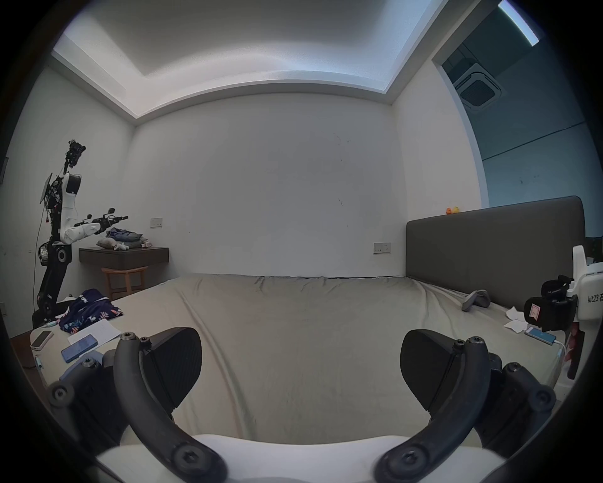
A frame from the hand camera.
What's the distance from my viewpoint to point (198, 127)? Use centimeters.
139.2 cm
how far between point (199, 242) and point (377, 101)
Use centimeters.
233.2 cm
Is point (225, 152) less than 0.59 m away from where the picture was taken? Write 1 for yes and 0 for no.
0
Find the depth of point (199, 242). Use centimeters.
142.7 cm
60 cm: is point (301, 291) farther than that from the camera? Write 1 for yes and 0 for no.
1
